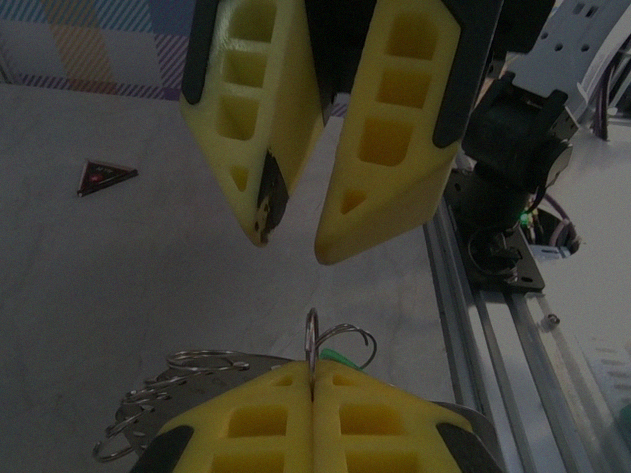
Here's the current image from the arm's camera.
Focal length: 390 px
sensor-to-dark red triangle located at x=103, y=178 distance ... 0.441 metres
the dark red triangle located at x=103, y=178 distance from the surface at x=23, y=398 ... 0.255 metres
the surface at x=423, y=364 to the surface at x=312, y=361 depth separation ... 0.216 metres
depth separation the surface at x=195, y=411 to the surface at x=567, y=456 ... 0.190 metres
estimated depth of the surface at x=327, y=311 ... 0.335 metres
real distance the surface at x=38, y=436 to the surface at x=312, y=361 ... 0.256 metres
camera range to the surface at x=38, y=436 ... 0.247 metres
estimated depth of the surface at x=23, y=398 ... 0.263 metres
